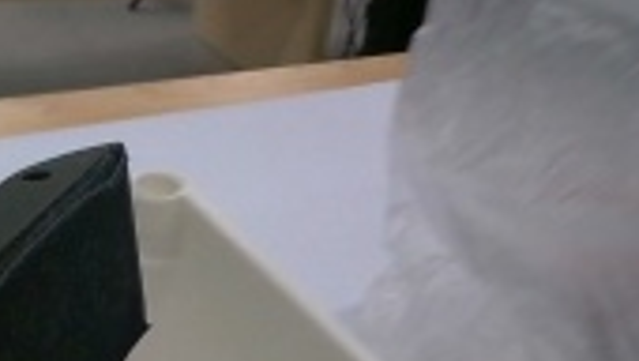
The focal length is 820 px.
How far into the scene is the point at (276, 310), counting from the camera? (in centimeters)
24.6 cm

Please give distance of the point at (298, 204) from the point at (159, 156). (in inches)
3.3 in

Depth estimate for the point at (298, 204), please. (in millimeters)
433 mm

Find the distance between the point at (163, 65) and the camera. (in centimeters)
220.7 cm

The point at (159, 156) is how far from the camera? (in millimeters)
456 mm

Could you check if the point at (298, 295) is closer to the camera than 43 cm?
Yes

